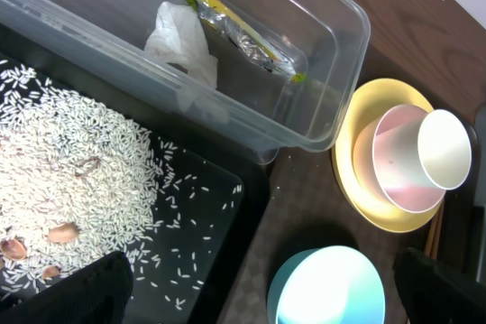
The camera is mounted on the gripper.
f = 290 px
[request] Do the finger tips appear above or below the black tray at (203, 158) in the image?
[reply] below
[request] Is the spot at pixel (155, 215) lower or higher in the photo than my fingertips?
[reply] higher
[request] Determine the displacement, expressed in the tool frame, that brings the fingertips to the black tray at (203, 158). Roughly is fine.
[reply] 5 cm left, 5 cm down, 18 cm forward
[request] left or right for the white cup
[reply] right
